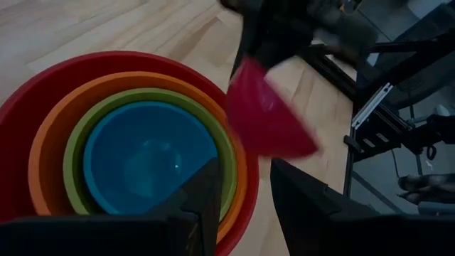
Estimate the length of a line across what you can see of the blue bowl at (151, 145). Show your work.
Real size ≈ 14.8 cm
Opposite edges: (91, 194), (188, 113)
Size in pixels = √((188 - 91)² + (194 - 113)²) = 126 px
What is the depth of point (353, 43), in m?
0.194
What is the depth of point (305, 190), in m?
0.073
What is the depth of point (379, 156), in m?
2.349
